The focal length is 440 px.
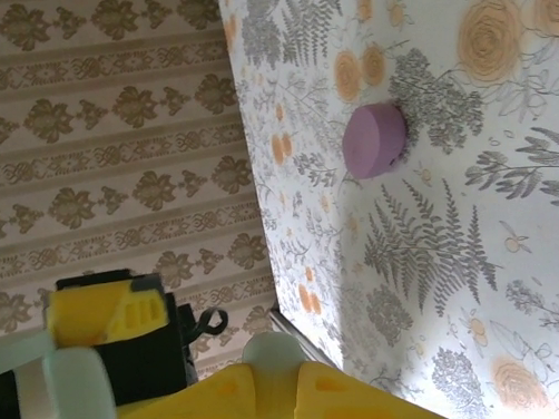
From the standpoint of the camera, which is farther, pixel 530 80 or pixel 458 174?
pixel 458 174

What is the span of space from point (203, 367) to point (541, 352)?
663mm

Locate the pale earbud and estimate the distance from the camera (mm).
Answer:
[271, 368], 92 mm

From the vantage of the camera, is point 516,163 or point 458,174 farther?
point 458,174

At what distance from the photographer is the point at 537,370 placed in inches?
9.13

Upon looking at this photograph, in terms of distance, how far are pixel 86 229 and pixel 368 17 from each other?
0.58 m

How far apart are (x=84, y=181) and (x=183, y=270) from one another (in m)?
0.22

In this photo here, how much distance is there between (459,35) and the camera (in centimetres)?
23.3

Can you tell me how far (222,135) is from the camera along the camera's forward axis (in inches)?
30.14

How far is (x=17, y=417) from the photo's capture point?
0.21 meters

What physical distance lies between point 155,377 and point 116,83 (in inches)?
23.88

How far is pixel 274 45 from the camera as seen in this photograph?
0.49 m

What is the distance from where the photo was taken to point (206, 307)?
0.78 metres

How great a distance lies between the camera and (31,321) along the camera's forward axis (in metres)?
0.69

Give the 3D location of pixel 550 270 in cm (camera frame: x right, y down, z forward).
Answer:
(13.1, 2.9, 21.1)

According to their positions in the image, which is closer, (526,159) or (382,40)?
(526,159)

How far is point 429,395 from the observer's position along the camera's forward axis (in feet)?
1.12

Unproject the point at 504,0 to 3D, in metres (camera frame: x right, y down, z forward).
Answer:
(0.104, -0.096, 0.202)
